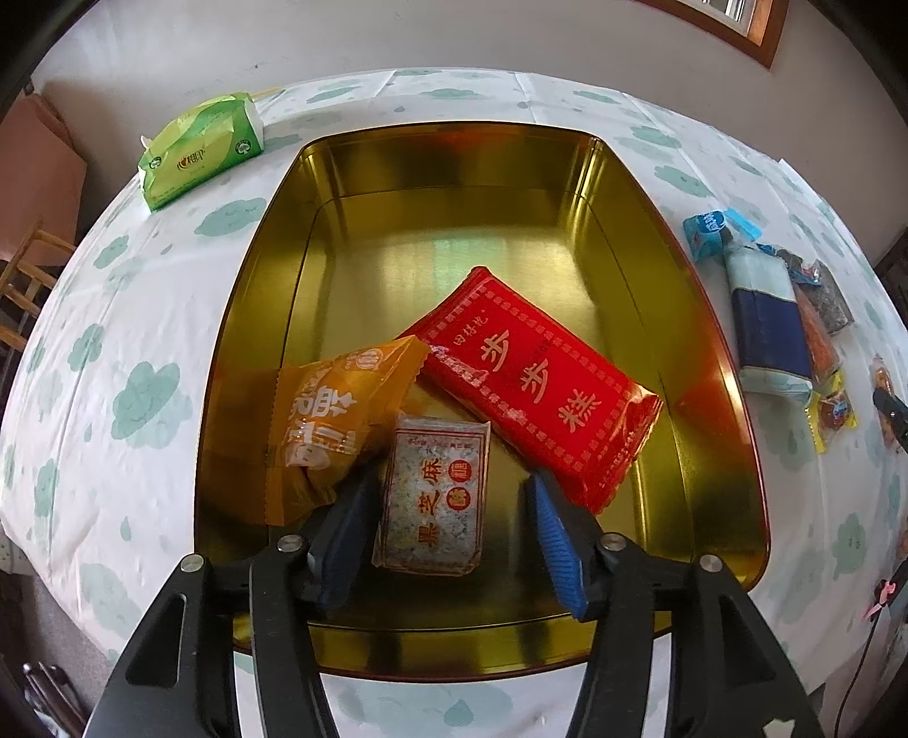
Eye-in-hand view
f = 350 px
### Would the green tissue pack need a longer hook than the orange packet at (335, 414) to pull it in to the camera?
yes

### Suppose the camera faces due south. Is the small sesame bar packet at (433, 494) on the east or west side of the green tissue pack?
west

### Cutting the print down the middle and keeping only the left piece, would you still have most of the green tissue pack?
yes

### Picture a shutter sliding down over the image from the top. Which gets covered first: the small sesame bar packet at (433, 494) or the green tissue pack?
the green tissue pack

